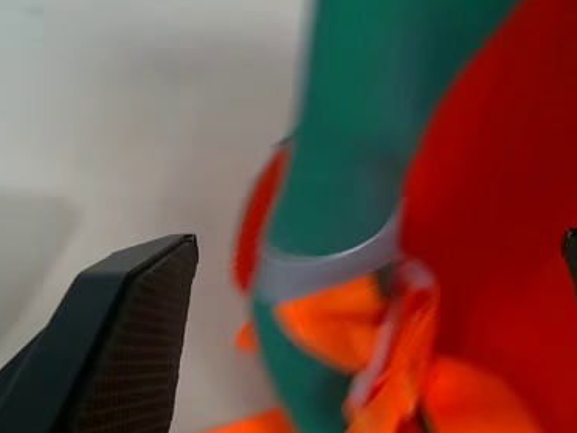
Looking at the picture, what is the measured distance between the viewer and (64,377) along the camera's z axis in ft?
0.208

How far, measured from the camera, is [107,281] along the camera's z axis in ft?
0.251

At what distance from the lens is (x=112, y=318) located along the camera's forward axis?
0.070 metres

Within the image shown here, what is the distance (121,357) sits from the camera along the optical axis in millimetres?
71

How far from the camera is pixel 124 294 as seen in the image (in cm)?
7.4
